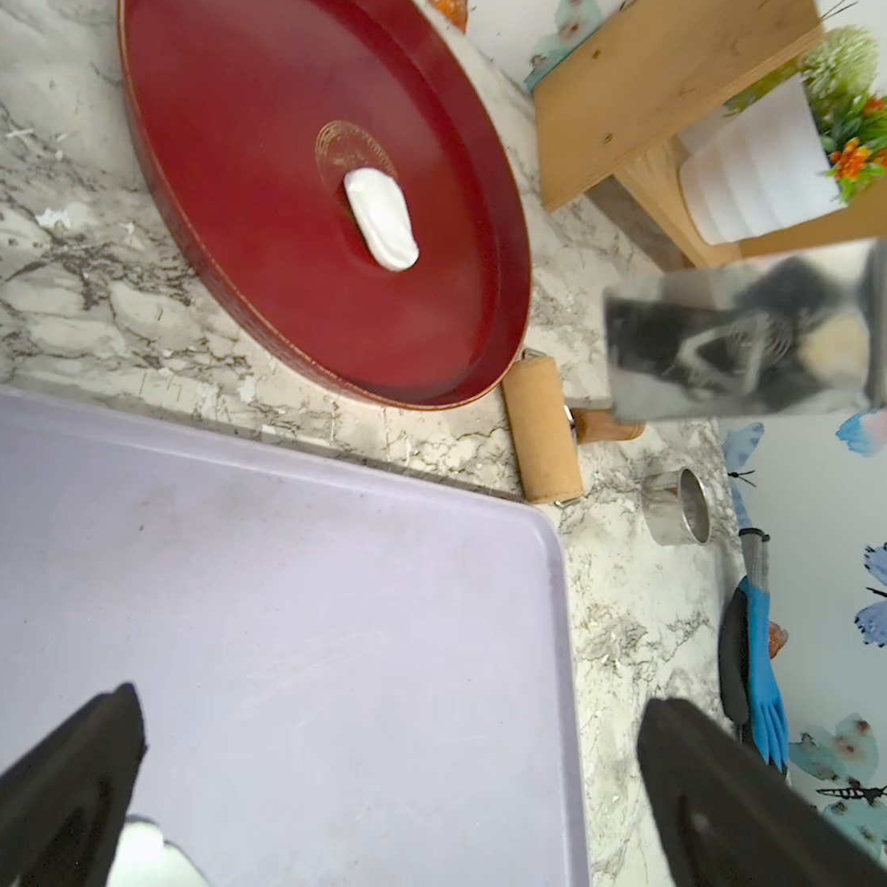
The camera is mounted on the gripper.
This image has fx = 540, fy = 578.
tool tip to the glossy red tray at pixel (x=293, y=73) along axis (cm): 31.9
tool tip to the matt lilac board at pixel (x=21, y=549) along axis (cm): 8.4
left or right from the fingertips to the glossy red tray: left
the matt lilac board side relative to gripper (left/right): left
